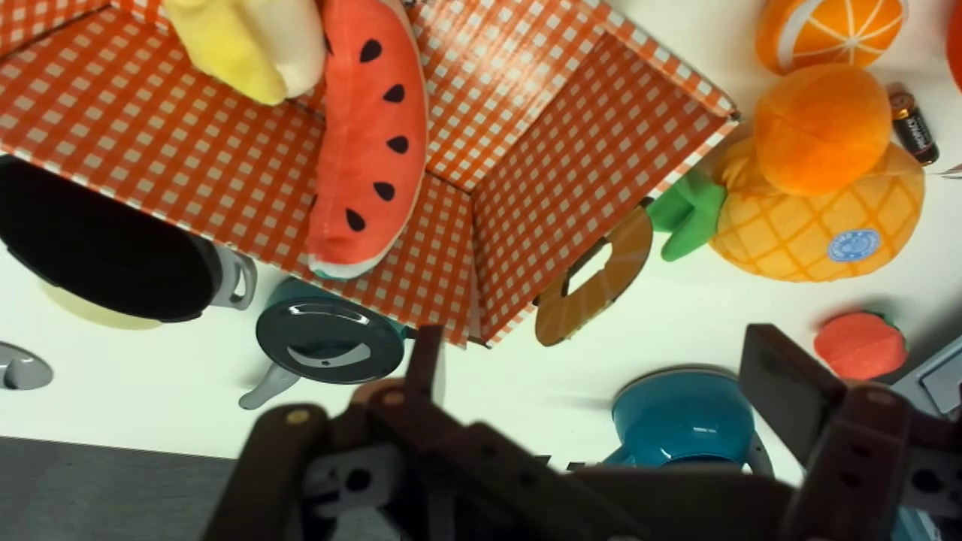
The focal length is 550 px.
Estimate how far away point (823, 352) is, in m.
0.423
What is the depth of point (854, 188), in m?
0.256
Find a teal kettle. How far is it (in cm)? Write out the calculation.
Pixel: (688, 417)
Edges: (611, 411), (754, 422)
Span in the image = sqrt((754 - 611)**2 + (422 - 411)**2) = 143 px
Real span ~ 12.2 cm
Depth = focal length * real span / span in the image = 550 * 12.2 / 143 = 46.9 cm
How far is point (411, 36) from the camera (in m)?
0.256
